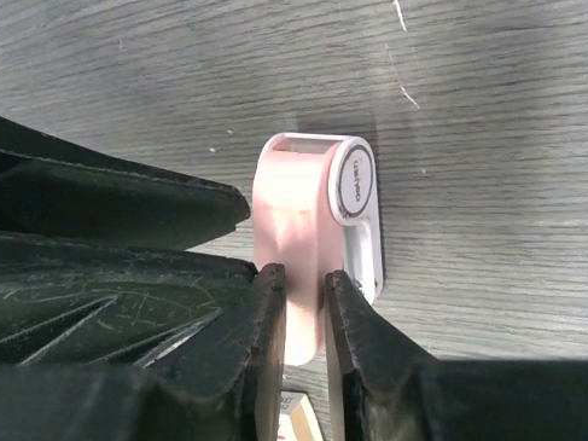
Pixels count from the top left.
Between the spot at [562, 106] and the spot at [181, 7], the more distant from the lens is the spot at [181, 7].
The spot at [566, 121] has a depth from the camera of 0.129 meters.
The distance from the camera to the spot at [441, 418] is 0.033 meters.
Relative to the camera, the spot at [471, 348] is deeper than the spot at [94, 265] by 0.049 meters.
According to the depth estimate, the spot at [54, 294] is 0.126 meters from the camera.
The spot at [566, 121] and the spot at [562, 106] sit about 0.004 meters from each other.
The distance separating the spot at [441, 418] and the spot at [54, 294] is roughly 0.114 meters.
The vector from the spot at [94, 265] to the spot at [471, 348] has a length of 0.121 meters.
